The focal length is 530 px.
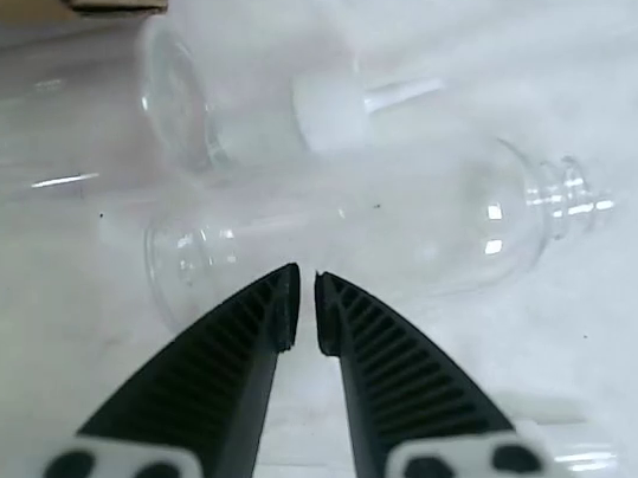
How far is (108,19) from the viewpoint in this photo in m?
0.137

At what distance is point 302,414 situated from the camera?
18.3 cm

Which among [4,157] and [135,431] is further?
[4,157]

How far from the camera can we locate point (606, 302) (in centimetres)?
15.9

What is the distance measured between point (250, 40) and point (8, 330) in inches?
4.81

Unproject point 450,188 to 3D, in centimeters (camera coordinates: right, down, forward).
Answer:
(3.7, -1.4, 14.8)

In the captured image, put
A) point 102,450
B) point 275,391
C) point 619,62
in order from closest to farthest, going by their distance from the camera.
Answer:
point 102,450, point 619,62, point 275,391

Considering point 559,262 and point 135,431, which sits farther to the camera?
point 559,262

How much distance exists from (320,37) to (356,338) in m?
0.076

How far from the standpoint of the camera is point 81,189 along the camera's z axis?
0.513ft

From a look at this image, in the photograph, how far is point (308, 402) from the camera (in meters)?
0.181

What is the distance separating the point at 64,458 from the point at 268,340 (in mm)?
49

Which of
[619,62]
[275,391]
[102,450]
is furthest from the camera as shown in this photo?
[275,391]

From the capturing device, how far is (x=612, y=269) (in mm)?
154

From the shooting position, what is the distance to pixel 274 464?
0.192 m

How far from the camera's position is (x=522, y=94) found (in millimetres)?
137

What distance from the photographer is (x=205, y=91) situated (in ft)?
0.468

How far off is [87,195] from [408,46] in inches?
3.92

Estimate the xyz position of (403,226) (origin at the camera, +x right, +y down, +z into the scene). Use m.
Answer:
(0.024, -0.004, 0.154)

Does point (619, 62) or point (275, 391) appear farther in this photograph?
point (275, 391)

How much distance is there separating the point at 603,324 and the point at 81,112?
0.537 ft

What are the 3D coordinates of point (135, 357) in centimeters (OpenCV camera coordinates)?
(-6.0, 3.9, 17.8)

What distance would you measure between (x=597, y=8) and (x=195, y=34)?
0.100 metres
